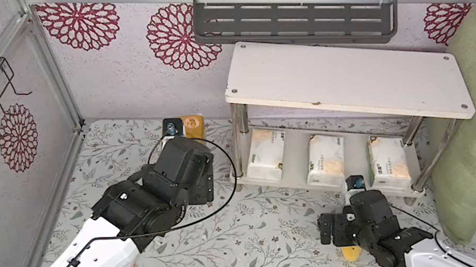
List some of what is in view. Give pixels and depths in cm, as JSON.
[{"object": "white two-tier shelf", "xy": [421, 84], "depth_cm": 82.6}]
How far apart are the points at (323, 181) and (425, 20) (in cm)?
51.3
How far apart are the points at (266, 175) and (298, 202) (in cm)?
12.8
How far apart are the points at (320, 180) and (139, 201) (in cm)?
58.7
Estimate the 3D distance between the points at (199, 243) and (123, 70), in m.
0.552
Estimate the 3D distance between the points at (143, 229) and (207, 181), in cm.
21.0
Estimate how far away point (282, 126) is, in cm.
123.1
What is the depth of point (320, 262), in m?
0.937
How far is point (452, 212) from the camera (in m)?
0.913
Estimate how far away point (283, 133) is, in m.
1.053
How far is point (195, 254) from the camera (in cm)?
95.3
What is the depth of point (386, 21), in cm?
95.2
